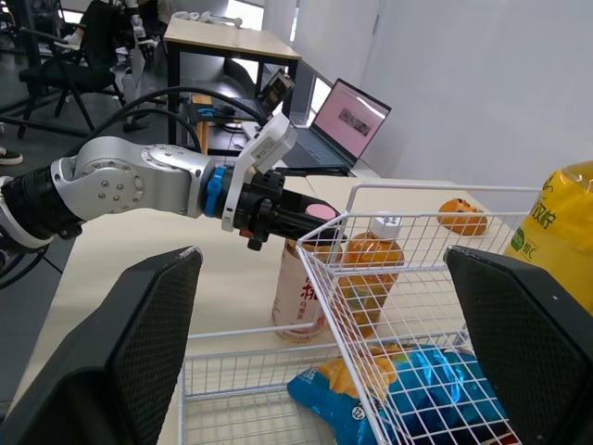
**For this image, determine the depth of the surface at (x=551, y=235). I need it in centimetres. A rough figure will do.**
21 cm

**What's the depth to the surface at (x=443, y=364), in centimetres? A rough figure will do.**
27 cm

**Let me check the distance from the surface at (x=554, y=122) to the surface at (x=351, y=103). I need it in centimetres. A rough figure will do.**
61 cm

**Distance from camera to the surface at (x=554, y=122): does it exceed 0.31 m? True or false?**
True

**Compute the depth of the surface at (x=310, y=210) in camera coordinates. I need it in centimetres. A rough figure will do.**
35 cm

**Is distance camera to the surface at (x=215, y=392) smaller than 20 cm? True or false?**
False

